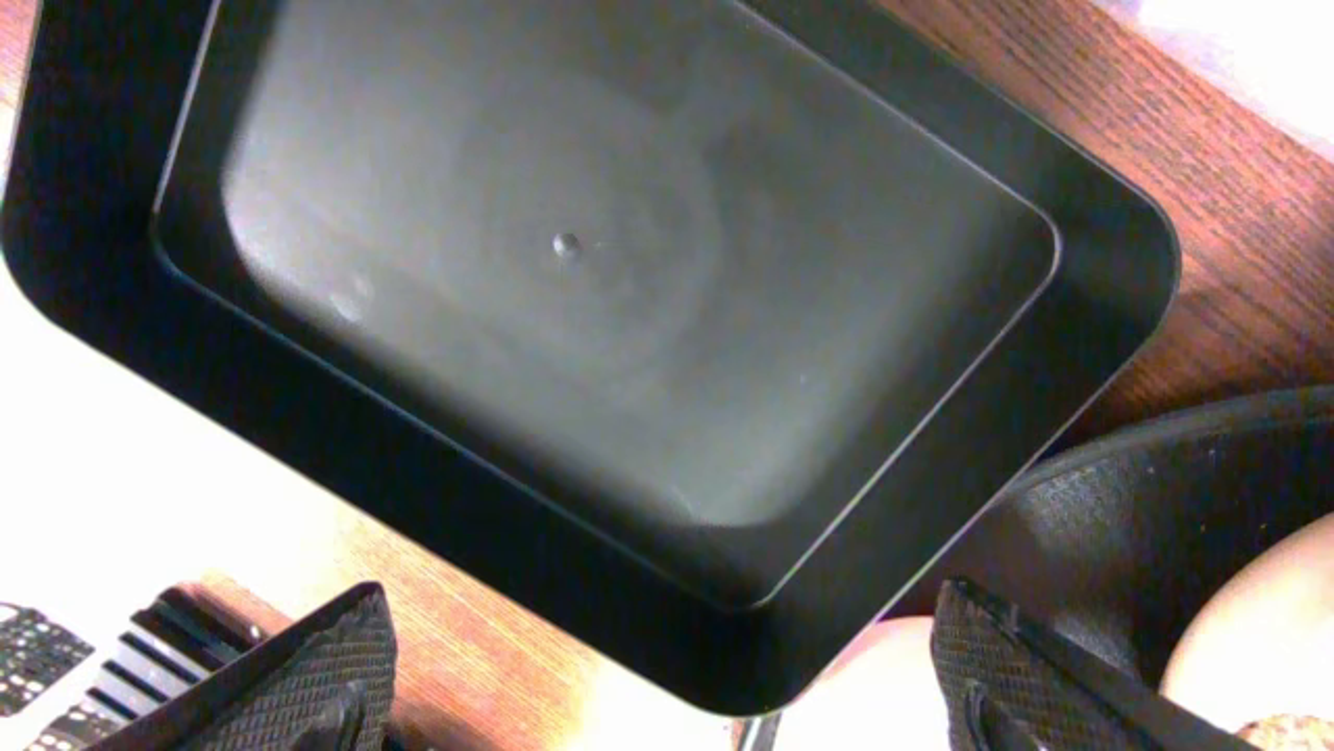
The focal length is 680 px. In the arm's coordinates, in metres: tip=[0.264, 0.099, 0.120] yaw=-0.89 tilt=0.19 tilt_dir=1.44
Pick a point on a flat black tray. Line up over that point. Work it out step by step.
Flat black tray: pixel (607, 295)
Where the gripper would land: (724, 356)
Error right in the picture ≈ -0.038 m
Error up in the picture ≈ 0.019 m
Picture right, in the arm's axes = (cos(yaw), sin(yaw)) = (cos(-0.89), sin(-0.89)) = (0.629, -0.777)
Picture up, in the arm's axes = (-sin(yaw), cos(yaw)) = (0.777, 0.629)
Move = error right × picture right + error up × picture up = -0.038 × (0.629, -0.777) + 0.019 × (0.777, 0.629) = (-0.009, 0.041) m
Goal = tip + move = (0.264, 0.099) + (-0.009, 0.041) = (0.255, 0.140) m
Length of the move = √((-0.009)² + 0.041²) = 0.042 m
Lined up to begin with (within 0.02 m)? 0.042 ≥ 0.02, so no
